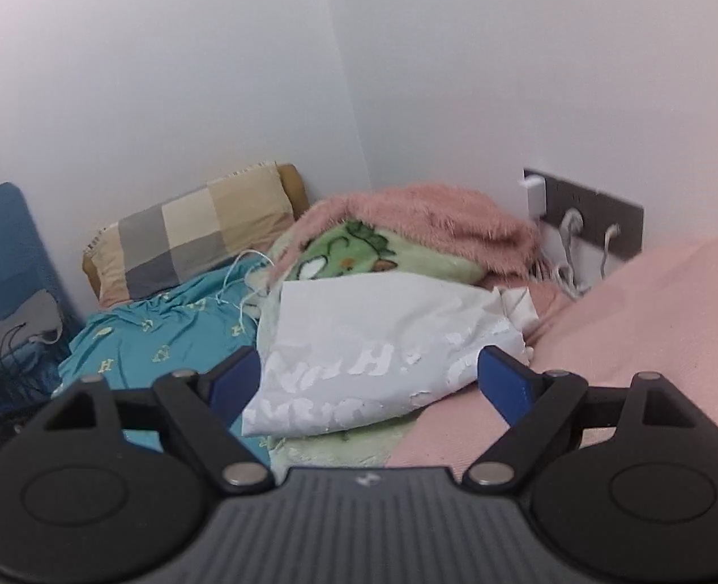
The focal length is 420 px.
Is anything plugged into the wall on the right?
Yes, there are plugs there.

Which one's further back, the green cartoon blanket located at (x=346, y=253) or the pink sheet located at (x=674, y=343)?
the green cartoon blanket

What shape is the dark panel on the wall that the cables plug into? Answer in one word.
Rectangular

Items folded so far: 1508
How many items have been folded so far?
So far, 1508 items have been folded.

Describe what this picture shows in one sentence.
A gripper with two blue-padded jaws faces a messy bed with a checked pillow, teal and pink fabrics, a green blanket and a crumpled white bag-like item.

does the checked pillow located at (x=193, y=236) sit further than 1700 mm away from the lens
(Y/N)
N

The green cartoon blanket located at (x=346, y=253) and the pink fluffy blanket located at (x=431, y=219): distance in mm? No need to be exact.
~126 mm

